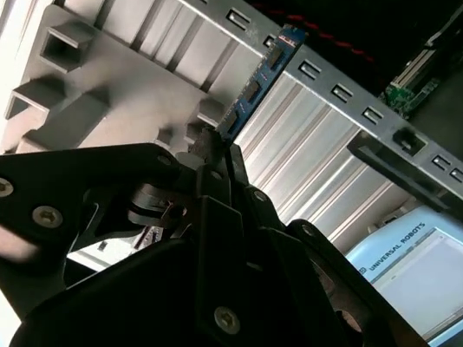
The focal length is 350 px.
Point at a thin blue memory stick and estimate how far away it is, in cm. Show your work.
Pixel: (291, 37)
Opposite edges: (222, 137), (297, 28)
Apparent size = √((297 − 222)² + (137 − 28)²) = 132 px
Physical size ≈ 5.6 cm
Distance from the camera = focal length × physical size ÷ apparent size = 350 × 5.6 ÷ 132 = 14.8 cm
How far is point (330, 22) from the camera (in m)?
0.305
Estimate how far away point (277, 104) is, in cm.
35.6
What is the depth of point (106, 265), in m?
0.468
